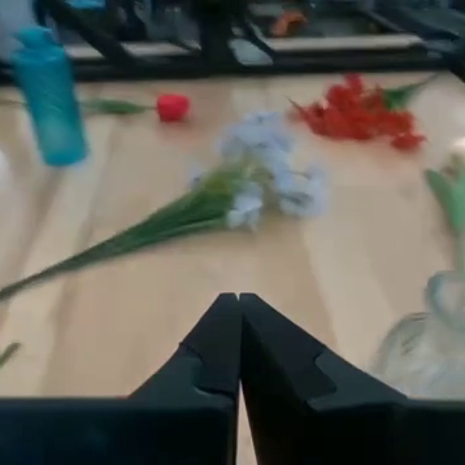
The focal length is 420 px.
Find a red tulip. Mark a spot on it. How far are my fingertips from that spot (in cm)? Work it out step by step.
Where the fingertips would meet: at (240, 309), depth ≈ 10.9 cm
Red tulip: at (174, 103), depth ≈ 52.3 cm
Forward = object depth - fingertip depth = 52.3 - 10.9 = 41.4 cm
Right of the fingertips ≈ -4.2 cm
Down from the fingertips ≈ -18.6 cm
Distance = sqrt(forward^2 + right^2 + down^2) = sqrt(41.4^2 + (-4.2)^2 + (-18.6)^2) = 45.6 cm
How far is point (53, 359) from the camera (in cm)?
27.6
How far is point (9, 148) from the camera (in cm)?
49.7
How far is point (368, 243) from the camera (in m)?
0.352
